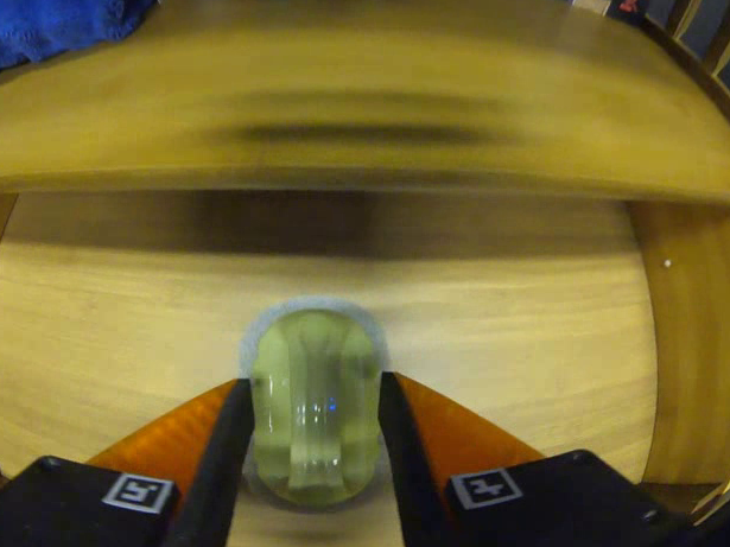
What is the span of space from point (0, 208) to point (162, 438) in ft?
0.878

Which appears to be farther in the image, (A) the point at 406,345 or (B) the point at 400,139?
(A) the point at 406,345

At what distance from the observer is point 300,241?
0.741 feet

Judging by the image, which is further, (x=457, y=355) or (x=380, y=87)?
(x=457, y=355)

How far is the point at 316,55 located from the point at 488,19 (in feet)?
0.371

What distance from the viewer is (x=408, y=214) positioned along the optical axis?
23.9 cm

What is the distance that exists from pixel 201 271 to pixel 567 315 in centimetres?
22.9

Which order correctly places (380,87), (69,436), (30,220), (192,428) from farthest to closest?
1. (30,220)
2. (69,436)
3. (380,87)
4. (192,428)

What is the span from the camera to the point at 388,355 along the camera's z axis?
20.8cm

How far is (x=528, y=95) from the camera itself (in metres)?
0.139

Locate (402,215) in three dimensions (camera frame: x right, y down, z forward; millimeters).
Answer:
(24, -41, 238)

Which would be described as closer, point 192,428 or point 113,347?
point 192,428

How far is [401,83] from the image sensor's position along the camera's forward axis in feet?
0.440

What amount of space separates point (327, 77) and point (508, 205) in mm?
167

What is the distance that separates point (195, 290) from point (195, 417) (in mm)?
113

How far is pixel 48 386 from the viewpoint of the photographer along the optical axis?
0.176 m

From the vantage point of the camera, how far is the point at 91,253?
210mm

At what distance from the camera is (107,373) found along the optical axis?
0.611ft

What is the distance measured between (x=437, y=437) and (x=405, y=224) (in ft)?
0.521

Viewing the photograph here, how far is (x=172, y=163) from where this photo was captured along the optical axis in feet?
0.367

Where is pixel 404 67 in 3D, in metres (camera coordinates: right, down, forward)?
(0.019, -0.096, 0.139)

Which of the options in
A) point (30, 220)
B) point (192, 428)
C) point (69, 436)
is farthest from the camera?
point (30, 220)

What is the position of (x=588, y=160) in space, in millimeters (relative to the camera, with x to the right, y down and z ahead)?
(89, -47, 128)
